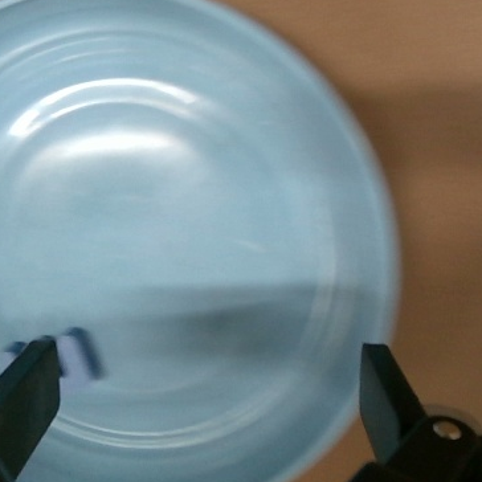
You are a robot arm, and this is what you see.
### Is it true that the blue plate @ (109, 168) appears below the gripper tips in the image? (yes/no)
No

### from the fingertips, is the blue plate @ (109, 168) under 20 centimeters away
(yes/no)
Yes

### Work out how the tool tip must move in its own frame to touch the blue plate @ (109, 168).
Left by 4.0 centimeters; up by 6.3 centimeters; forward by 3.8 centimeters

